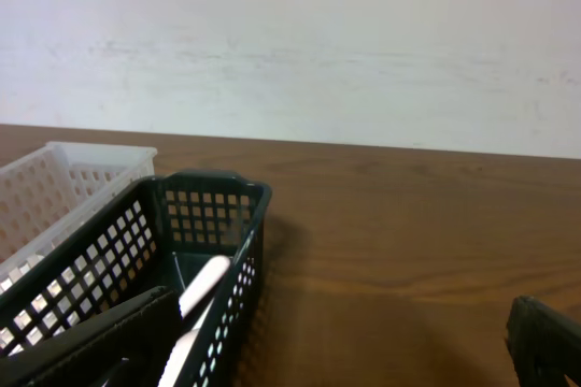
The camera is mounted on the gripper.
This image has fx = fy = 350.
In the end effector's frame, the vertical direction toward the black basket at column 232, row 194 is down.
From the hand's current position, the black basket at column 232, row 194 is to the left.
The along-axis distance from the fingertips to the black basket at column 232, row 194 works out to 22 cm.
